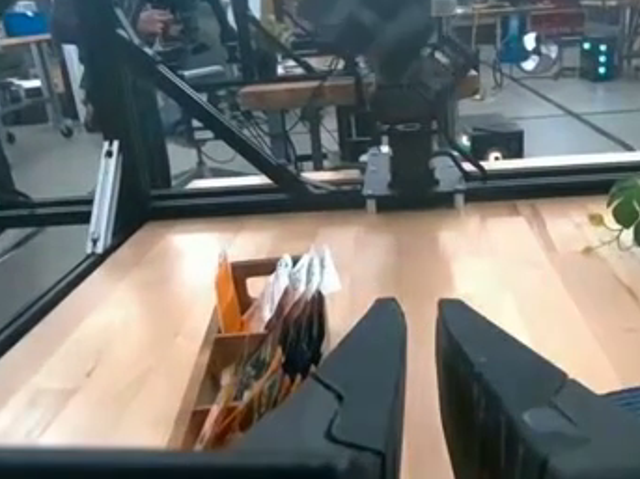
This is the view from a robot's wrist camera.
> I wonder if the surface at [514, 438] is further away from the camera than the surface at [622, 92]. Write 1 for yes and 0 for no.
0
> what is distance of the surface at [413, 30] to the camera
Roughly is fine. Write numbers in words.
Forty-seven centimetres
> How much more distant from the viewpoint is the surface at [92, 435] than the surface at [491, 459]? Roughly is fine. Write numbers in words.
Thirty centimetres
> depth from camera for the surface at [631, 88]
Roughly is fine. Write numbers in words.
Three hundred fifty-eight centimetres
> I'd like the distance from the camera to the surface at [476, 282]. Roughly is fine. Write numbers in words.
Fifty-one centimetres
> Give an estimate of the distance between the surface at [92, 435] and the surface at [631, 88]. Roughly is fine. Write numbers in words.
Three hundred ninety-four centimetres
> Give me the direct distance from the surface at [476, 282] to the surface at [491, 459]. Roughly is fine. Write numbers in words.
Forty-five centimetres
